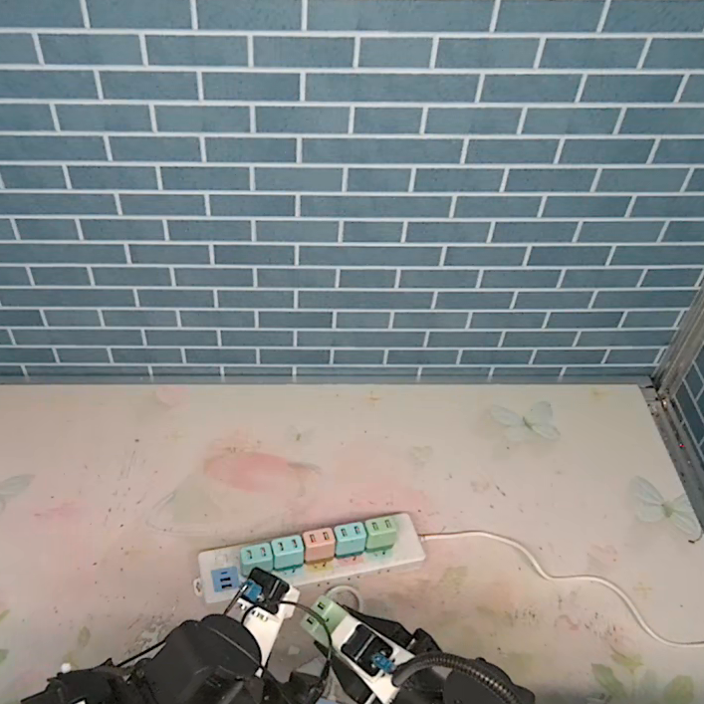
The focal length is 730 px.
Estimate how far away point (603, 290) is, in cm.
113.8
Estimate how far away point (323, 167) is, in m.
0.972
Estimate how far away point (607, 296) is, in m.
1.144
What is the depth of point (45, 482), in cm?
110.1
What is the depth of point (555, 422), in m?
1.194
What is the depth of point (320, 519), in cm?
106.2
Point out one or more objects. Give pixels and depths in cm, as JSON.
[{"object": "green plug adapter", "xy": [380, 534], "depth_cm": 96.6}, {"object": "pink plug adapter", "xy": [319, 545], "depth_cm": 95.0}]
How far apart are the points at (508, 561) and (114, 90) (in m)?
0.799
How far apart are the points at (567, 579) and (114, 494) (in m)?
0.655
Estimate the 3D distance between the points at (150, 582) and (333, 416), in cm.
40.4
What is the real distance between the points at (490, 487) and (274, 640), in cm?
56.7
